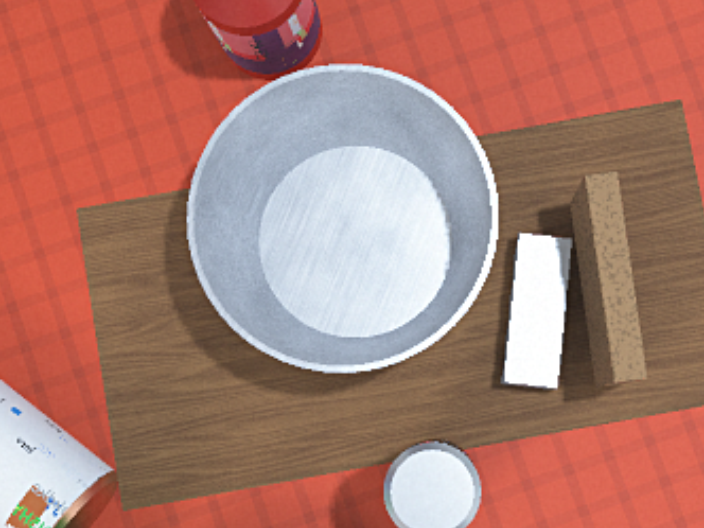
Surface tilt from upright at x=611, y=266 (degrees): 89
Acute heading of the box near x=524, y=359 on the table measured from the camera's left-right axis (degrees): 83
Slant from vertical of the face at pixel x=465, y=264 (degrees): 19
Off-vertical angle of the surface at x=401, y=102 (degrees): 10
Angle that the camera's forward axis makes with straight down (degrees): 9
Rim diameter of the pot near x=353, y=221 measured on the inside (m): 0.175
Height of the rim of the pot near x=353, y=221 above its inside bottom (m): 0.094
